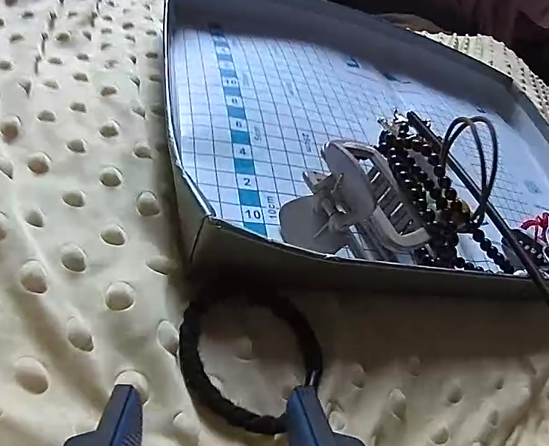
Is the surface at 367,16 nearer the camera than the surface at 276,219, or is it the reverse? surface at 276,219
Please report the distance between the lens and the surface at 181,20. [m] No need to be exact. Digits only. 0.30
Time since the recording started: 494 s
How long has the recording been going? 494 seconds
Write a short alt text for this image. Gripper tips near a black band on yellow dotted fabric, beside a box of accessories.
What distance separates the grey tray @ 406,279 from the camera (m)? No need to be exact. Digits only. 0.18
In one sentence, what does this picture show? It shows a shallow box holding a hair claw clip and dark beads on a pale yellow bumpy fabric, with a black ring-shaped band lying in front of it near your gripper.
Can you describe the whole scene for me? A shallow, grey-edged box lined with blue and white gridded paper sits on pale yellow fabric covered in raised dots. Inside it are a pale claw clip, strings of dark beads, a thin dark loop, a long dark stick and something red at the right edge. A black braided-looking band lies on the fabric in front of the box, with the tips of your gripper showing at the bottom.
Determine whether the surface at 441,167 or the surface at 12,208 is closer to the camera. surface at 12,208
